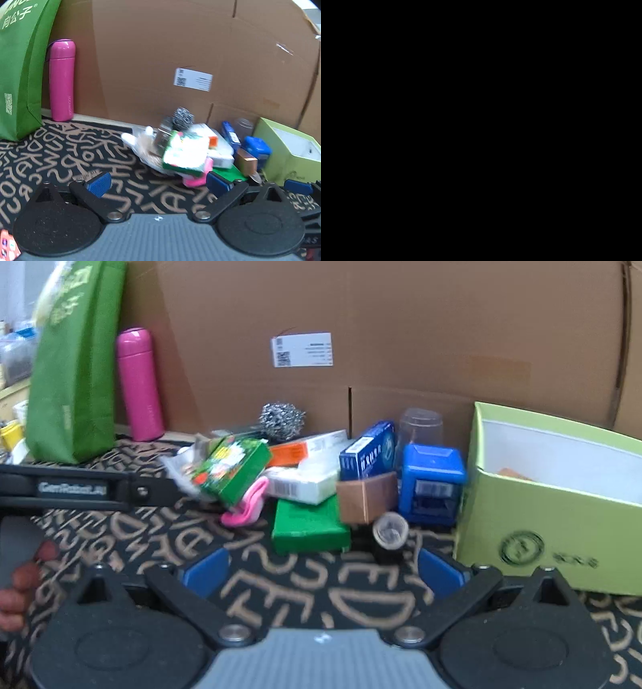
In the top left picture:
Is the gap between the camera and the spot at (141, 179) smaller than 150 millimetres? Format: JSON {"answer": false}
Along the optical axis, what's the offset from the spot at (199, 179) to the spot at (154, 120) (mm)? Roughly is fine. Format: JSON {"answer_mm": 148}
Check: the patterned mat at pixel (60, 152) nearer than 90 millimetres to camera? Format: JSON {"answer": false}
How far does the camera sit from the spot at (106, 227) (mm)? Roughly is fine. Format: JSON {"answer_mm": 51}
